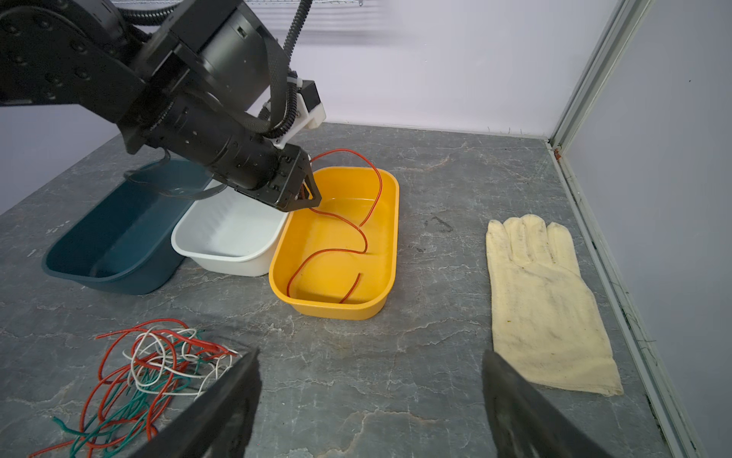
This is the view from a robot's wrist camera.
- Would the cream glove survive a crop that discards everything to the left of the gripper?
- Yes.
- Measuring sideways from the cream glove, which edge of the frame, right or left, could a ruler reach in the shortest distance?
- Right.
